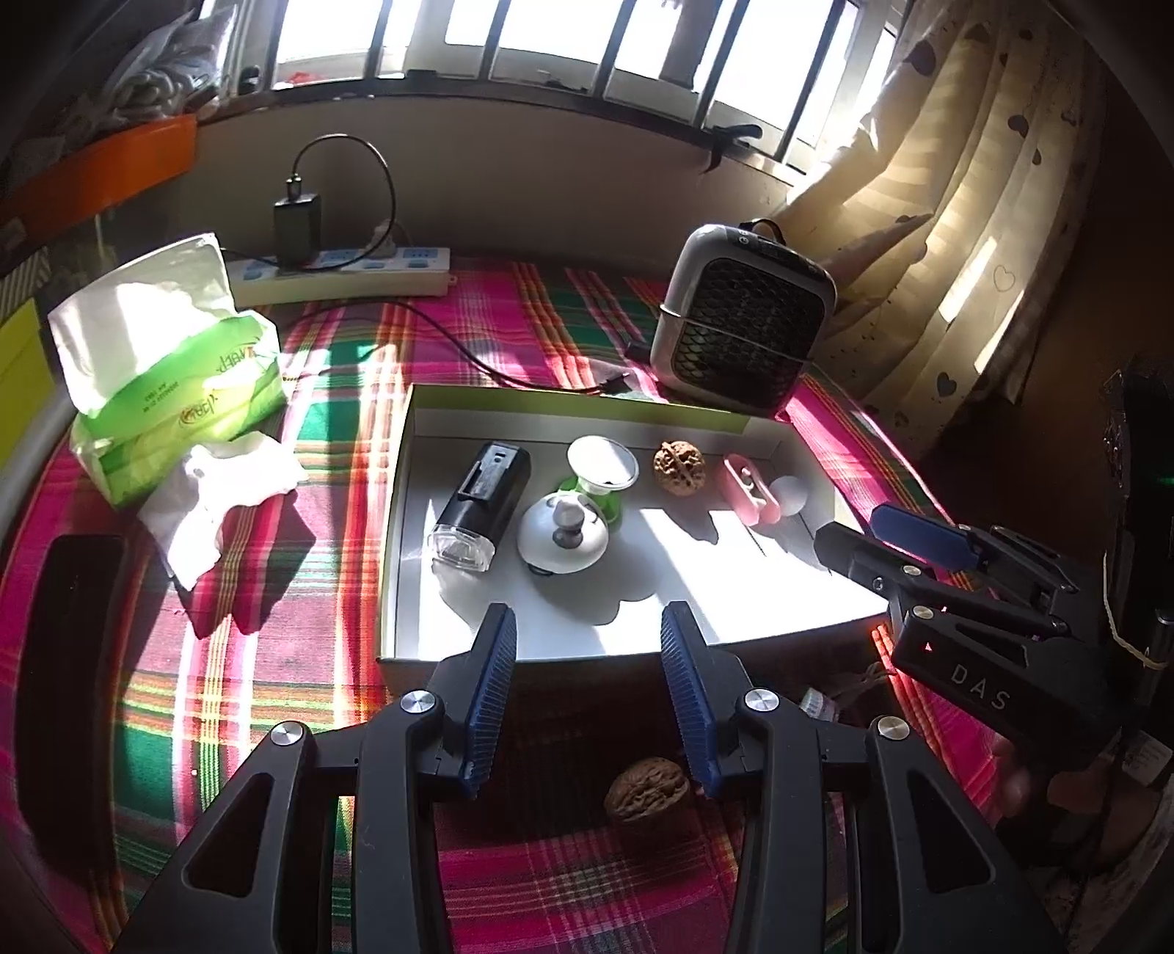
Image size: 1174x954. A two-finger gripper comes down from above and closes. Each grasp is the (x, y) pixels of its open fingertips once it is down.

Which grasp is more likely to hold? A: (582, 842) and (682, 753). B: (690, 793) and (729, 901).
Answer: A

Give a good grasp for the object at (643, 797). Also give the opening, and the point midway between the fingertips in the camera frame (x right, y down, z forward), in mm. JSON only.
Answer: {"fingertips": [[622, 738], [655, 860]], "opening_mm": 50, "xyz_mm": [19, 107, 135]}

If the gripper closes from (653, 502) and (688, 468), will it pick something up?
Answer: Yes

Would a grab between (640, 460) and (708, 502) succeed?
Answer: Yes

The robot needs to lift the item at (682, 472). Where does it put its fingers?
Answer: [[640, 463], [704, 506]]

